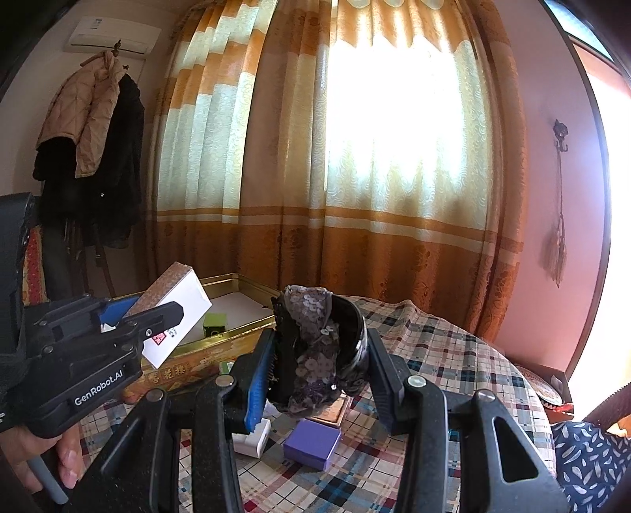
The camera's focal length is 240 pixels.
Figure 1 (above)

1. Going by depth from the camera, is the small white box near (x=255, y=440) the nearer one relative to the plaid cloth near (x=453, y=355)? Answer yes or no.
yes
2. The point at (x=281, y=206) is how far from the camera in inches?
Somewhere near 33.5 inches.
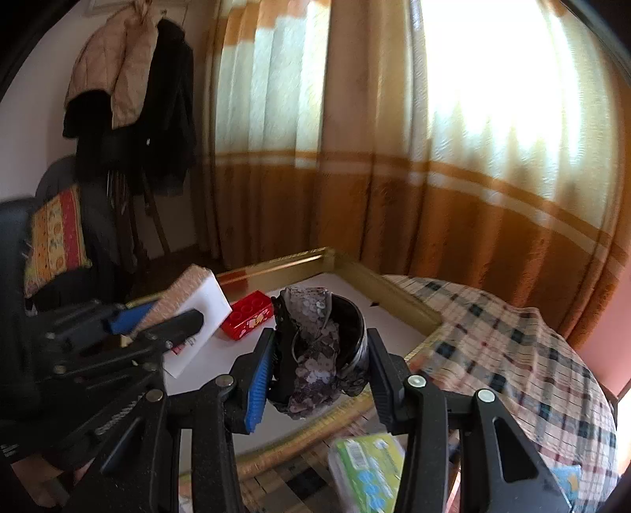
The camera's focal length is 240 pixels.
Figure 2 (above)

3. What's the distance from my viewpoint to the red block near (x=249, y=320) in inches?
Roughly 9.4 inches from the viewpoint.
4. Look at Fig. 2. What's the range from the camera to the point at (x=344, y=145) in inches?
24.0 inches from the camera.
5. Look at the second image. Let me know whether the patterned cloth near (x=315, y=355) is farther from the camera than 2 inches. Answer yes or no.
yes
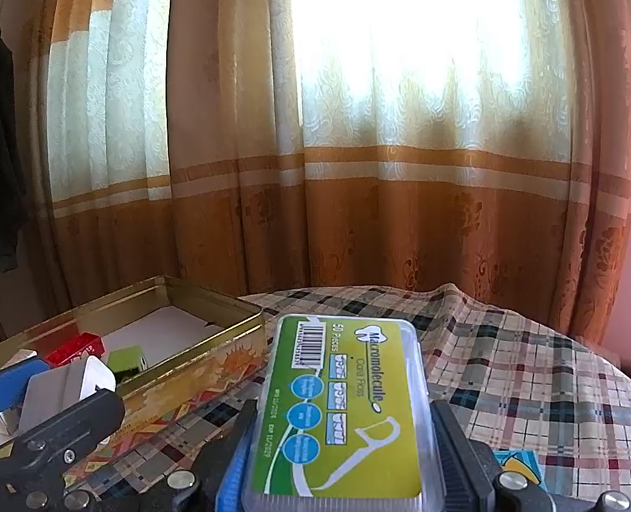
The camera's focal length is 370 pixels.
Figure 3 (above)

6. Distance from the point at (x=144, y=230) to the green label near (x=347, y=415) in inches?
It's about 42.2 inches.
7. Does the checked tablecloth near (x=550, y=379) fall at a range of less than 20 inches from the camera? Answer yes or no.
yes
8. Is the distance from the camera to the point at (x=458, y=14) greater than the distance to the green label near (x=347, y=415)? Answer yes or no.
yes
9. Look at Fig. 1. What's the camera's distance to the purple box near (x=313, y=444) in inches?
6.4 inches from the camera.
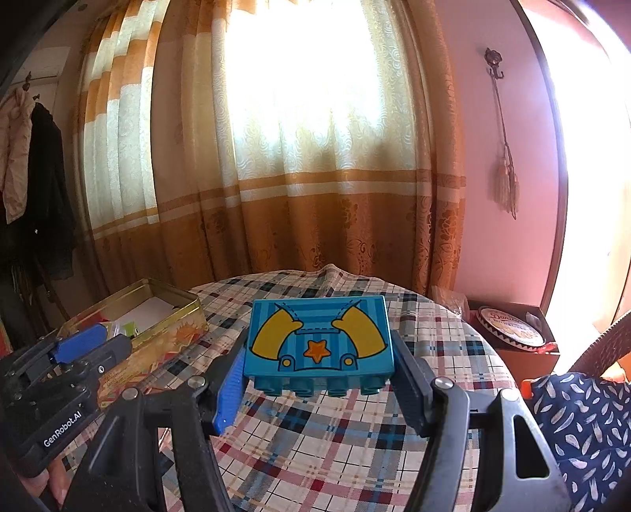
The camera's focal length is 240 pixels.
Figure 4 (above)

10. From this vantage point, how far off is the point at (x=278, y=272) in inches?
It's about 18.4 inches away.
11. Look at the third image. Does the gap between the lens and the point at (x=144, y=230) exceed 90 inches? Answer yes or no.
no
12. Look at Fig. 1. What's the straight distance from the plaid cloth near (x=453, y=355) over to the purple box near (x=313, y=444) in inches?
Close to 10.1 inches.
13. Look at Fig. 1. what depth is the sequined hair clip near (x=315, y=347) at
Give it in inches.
About 3.9 inches from the camera.
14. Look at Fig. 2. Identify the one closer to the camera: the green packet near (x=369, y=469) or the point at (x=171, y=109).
The green packet near (x=369, y=469), by the look of it.
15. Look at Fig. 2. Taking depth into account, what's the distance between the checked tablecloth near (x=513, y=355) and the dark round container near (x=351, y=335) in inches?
My estimate is 11.4 inches.
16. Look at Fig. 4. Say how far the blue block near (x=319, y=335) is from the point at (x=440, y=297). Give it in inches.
Around 22.7 inches, point to point.
